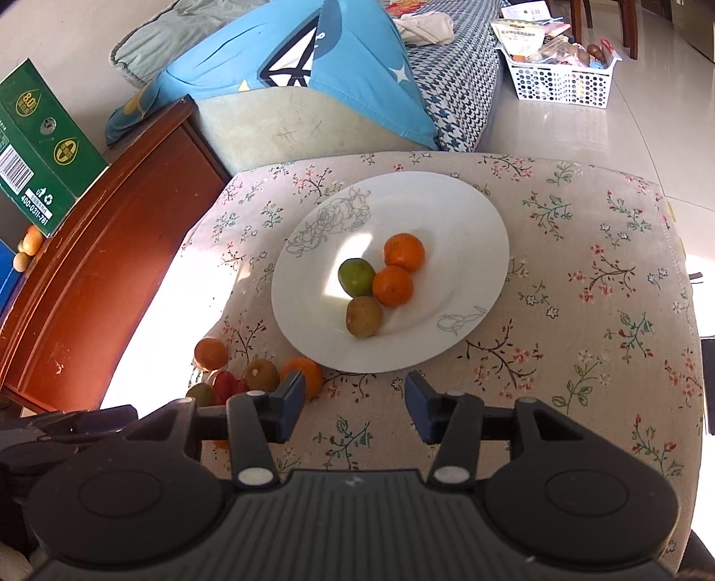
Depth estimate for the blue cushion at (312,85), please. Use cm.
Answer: 30.6 cm
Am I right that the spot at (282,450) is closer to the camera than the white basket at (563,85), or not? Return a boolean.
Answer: true
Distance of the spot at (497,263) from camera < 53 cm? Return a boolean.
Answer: true
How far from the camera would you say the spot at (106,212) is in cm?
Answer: 32.4 cm
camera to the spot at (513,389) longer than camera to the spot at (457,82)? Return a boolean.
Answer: false
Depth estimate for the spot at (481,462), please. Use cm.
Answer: 17.5 cm
